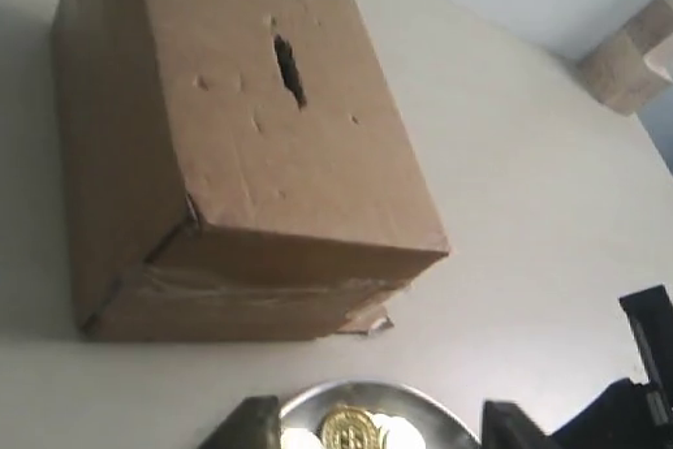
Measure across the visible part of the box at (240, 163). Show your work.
Real span: about 16.7 cm
Endpoints: (64, 166), (415, 162)
Apparent span = sqrt((415 - 64)^2 + (166 - 162)^2) = 351 px
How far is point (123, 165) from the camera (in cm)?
25.3
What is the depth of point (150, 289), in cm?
24.5
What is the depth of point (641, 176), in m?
0.872
